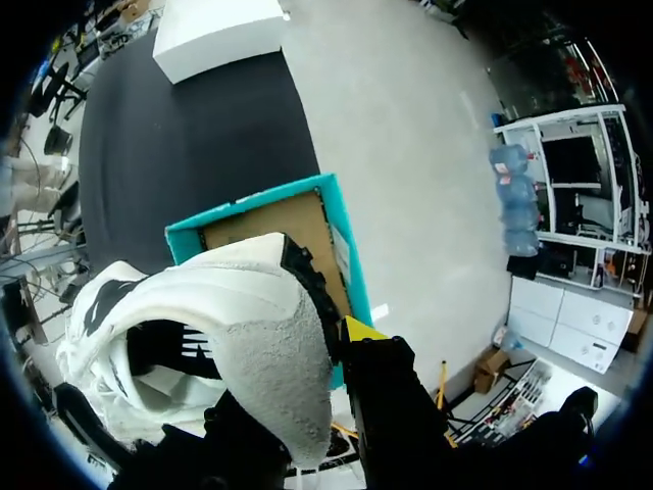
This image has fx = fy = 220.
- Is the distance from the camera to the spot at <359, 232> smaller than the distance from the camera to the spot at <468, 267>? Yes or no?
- Yes.
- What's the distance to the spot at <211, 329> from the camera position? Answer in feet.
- It's about 0.2 feet away.
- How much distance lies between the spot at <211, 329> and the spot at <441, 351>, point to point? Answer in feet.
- About 7.3 feet, straight-line.
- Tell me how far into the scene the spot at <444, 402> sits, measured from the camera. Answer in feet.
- 5.5 feet or so.
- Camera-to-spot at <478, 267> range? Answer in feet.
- 5.5 feet from the camera.
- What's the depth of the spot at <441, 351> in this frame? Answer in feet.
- It's roughly 5.5 feet from the lens.
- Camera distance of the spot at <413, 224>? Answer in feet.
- Maybe 4.7 feet.
